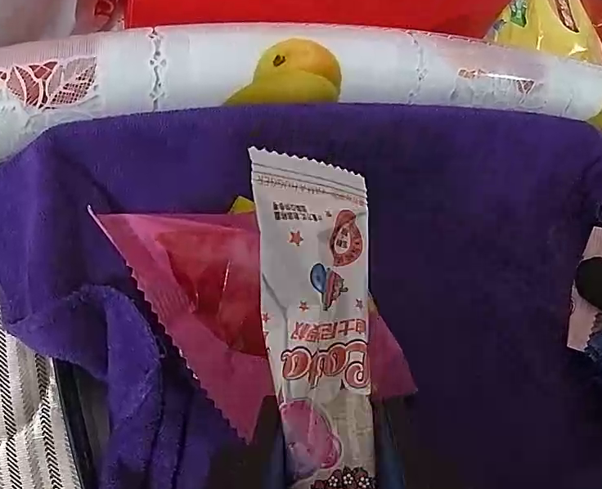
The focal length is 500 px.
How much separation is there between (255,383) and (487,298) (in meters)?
0.151

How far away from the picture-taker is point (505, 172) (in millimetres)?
271

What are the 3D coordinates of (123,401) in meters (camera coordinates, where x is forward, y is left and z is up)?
(0.153, 0.059, -0.051)

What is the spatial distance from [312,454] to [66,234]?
0.117m

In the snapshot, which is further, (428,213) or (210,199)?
(428,213)

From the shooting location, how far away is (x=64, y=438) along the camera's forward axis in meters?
0.161

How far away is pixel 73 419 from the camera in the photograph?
0.451 ft

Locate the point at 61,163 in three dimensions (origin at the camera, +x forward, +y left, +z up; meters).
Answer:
(0.173, 0.090, 0.032)

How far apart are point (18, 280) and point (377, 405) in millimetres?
128

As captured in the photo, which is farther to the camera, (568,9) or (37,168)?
(568,9)

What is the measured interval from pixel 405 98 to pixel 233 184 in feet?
0.310

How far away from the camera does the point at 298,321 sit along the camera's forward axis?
4.14 inches

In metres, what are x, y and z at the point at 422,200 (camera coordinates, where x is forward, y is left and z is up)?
(0.251, -0.062, 0.023)

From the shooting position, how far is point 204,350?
13.0 centimetres

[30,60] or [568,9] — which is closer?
[30,60]

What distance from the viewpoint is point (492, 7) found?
0.883 ft

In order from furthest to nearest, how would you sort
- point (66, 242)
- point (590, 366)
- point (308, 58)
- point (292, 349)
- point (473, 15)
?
point (473, 15) → point (590, 366) → point (308, 58) → point (66, 242) → point (292, 349)

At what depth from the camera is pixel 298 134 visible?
220 mm

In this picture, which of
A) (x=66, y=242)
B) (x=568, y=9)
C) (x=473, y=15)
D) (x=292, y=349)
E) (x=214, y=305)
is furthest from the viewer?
(x=568, y=9)

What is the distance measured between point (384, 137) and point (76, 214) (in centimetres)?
14.5

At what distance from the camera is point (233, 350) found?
133 mm

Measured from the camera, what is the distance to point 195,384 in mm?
178

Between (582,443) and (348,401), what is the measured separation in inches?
7.17
